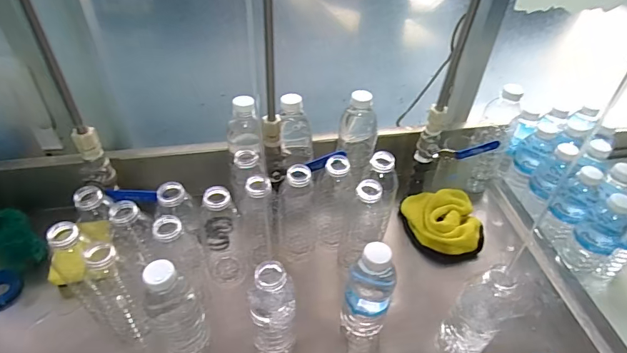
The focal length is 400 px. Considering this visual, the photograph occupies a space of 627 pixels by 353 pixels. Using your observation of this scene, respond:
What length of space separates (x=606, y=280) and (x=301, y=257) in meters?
0.51

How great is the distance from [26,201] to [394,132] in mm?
664

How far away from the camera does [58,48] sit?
623 millimetres

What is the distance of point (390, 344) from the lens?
2.482ft

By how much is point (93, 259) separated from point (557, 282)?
64.8 cm

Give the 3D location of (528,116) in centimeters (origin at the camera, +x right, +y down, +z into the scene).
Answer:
(39.4, -11.0, 73.9)

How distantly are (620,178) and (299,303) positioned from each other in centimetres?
53.9

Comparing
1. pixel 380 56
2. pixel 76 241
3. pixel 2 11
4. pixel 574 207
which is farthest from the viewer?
pixel 380 56

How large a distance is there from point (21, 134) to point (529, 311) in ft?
2.77

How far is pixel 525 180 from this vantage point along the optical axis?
2.405 ft

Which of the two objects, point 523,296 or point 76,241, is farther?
point 523,296

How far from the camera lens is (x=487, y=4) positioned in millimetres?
631

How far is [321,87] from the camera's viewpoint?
0.75m

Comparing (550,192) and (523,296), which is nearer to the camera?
(523,296)

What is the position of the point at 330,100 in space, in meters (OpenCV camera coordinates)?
(0.033, -0.143, 0.758)

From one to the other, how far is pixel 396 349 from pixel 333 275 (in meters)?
0.22

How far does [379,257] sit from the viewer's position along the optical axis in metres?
0.44

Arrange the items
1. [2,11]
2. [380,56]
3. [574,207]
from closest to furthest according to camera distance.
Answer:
[2,11] < [574,207] < [380,56]

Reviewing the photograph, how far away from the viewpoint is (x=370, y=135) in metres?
0.64

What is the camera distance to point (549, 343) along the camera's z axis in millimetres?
560

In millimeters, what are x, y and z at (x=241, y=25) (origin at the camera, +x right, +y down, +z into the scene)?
(-116, -242, 646)

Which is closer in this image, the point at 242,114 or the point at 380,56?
the point at 242,114

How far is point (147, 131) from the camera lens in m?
0.76
